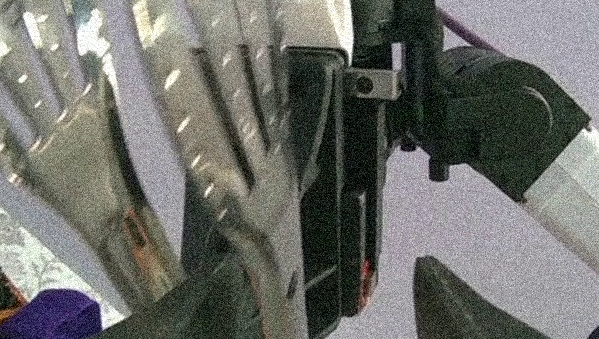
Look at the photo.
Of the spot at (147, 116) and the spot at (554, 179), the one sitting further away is the spot at (147, 116).
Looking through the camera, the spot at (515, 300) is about 28.8 inches away.
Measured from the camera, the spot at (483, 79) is 11.2 inches away.
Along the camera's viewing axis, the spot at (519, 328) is 3.6 inches out.
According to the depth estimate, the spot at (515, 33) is 27.8 inches from the camera.
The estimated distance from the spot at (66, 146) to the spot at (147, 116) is 27.3 inches.
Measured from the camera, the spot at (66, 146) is 4.5 inches away.
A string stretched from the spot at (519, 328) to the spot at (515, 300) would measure 27.5 inches.
